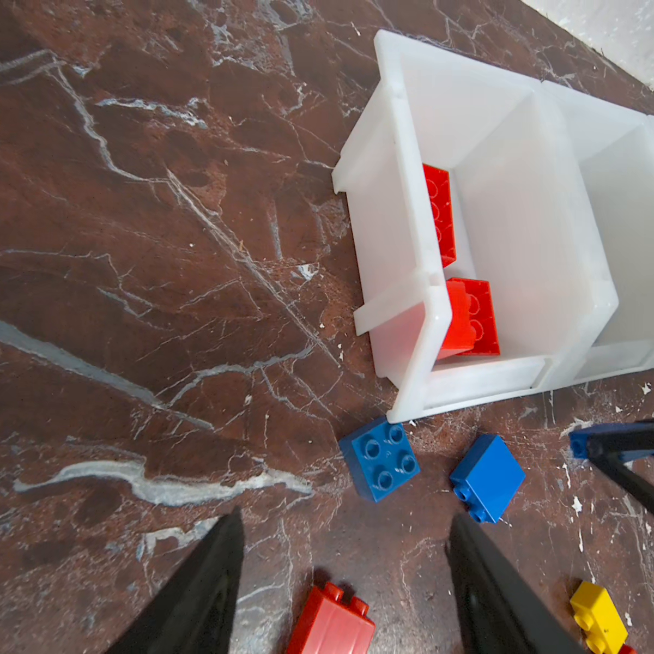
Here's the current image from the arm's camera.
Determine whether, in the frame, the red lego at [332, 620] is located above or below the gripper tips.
Below.

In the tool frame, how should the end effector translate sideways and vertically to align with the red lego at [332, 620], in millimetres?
Left: 6 mm, then down: 105 mm.

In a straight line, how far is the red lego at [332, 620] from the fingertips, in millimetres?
110 mm.

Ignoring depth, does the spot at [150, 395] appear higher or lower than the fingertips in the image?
Higher.

